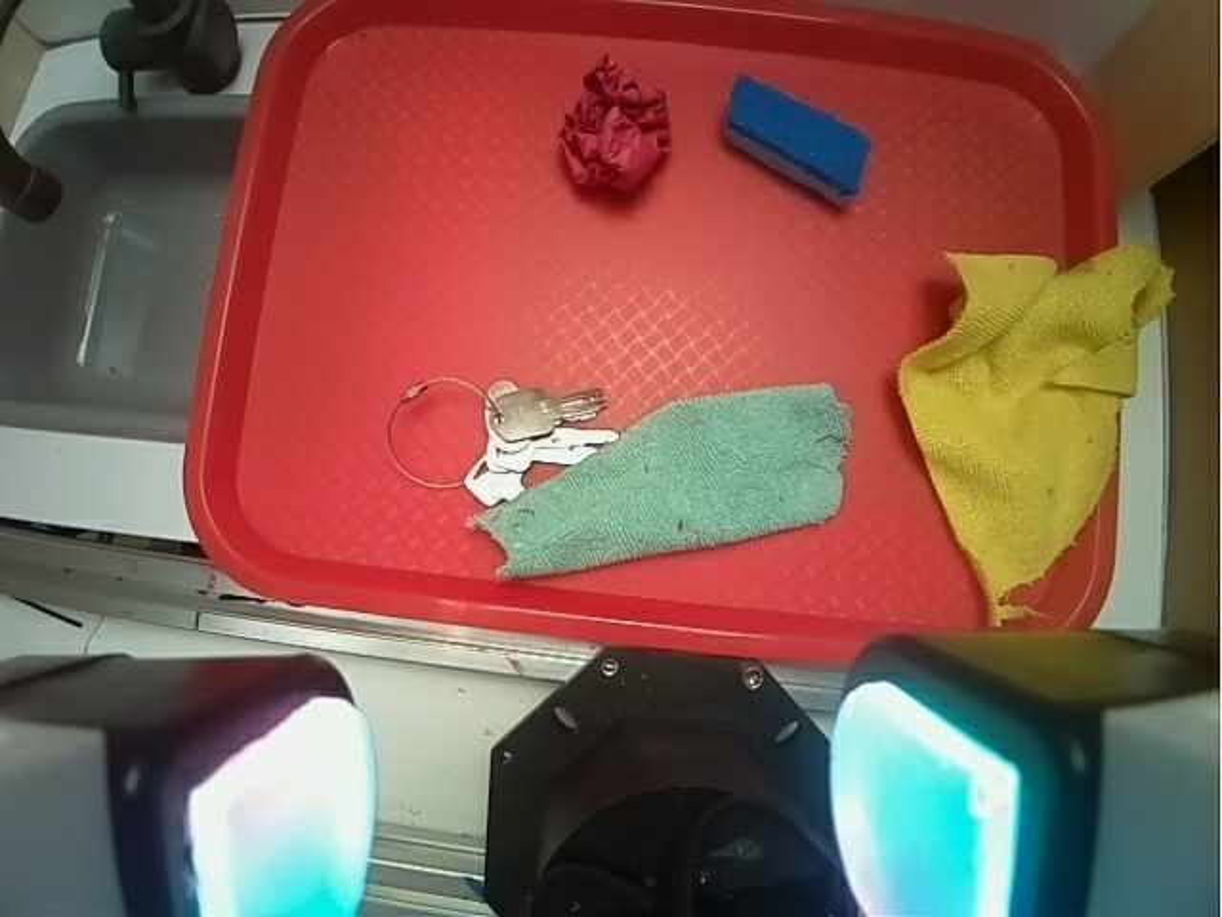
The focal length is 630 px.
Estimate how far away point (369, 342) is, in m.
0.316
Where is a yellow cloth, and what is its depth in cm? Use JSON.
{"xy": [1033, 411], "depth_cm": 29.1}
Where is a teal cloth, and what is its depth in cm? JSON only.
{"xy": [688, 478], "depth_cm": 30.0}
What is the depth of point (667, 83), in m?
0.321
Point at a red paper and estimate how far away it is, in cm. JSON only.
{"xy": [615, 128], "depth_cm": 29.9}
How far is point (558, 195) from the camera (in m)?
0.320
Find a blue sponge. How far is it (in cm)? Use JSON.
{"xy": [799, 140], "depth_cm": 30.3}
